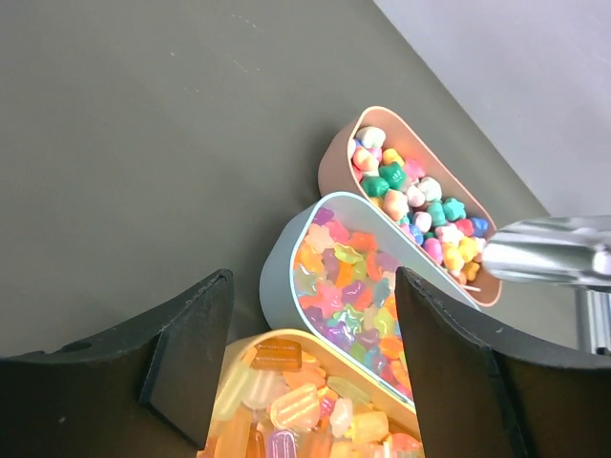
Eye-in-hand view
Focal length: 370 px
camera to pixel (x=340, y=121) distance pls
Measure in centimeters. 32.7 cm
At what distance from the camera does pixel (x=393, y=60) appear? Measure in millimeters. 421 mm
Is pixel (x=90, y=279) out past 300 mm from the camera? No
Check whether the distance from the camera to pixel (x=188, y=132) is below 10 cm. No
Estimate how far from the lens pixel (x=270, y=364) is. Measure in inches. 7.5 in
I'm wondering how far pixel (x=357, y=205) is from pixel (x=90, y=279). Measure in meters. 0.161 m
